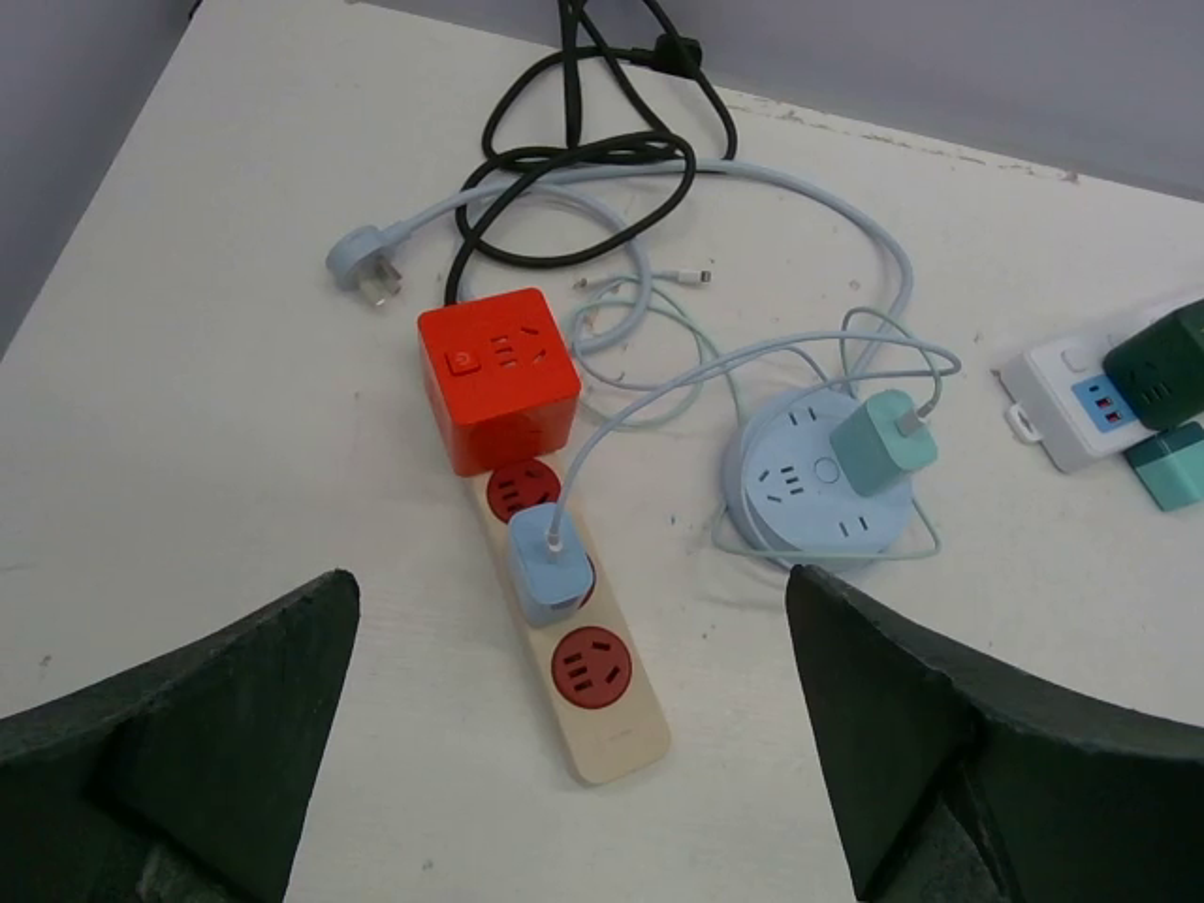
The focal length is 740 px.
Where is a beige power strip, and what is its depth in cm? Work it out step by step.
Pixel: (621, 738)
Edge pixels: (522, 636), (615, 599)
Apparent size = sqrt((615 - 522)^2 + (636 - 599)^2) = 100 px
True size ≈ 4.6 cm
Depth = focal length * true size / apparent size = 740 * 4.6 / 100 = 34.0 cm
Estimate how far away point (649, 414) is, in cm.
41.9
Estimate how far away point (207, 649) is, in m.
0.101
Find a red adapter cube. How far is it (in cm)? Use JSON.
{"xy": [499, 375], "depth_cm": 31.0}
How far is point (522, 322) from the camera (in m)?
0.323
